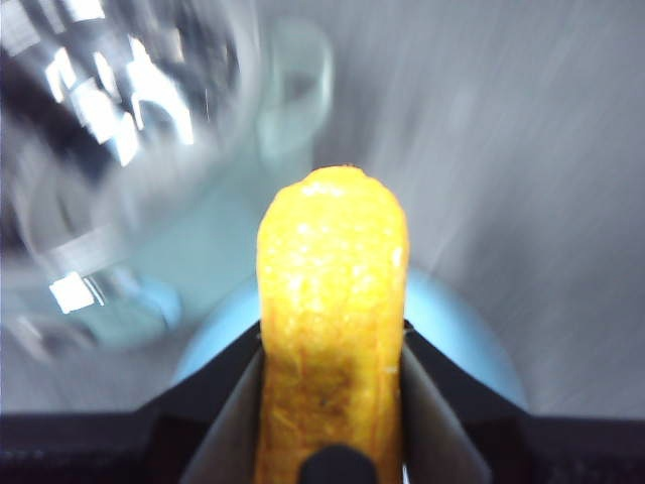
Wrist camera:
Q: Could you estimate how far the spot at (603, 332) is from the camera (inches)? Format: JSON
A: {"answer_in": 11.0}
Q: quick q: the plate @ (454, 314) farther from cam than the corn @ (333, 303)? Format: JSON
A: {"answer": true}
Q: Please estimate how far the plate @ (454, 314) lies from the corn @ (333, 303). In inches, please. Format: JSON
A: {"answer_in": 7.9}
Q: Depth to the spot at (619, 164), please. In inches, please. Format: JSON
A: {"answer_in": 12.7}
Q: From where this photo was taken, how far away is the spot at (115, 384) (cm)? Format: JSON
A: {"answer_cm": 31.9}
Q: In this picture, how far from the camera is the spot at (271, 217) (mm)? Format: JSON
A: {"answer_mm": 107}
